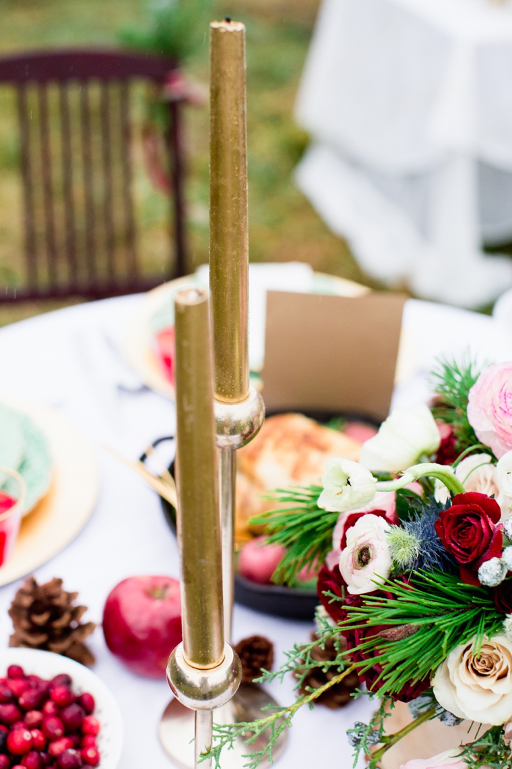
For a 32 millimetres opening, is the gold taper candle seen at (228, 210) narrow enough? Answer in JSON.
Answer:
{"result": true}
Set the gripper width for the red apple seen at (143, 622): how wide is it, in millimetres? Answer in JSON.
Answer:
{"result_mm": 73}
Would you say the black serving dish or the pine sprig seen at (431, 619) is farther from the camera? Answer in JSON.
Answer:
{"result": "black serving dish"}
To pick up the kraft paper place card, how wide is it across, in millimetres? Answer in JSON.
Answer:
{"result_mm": 121}
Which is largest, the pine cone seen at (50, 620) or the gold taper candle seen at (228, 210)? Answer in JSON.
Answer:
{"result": "gold taper candle"}
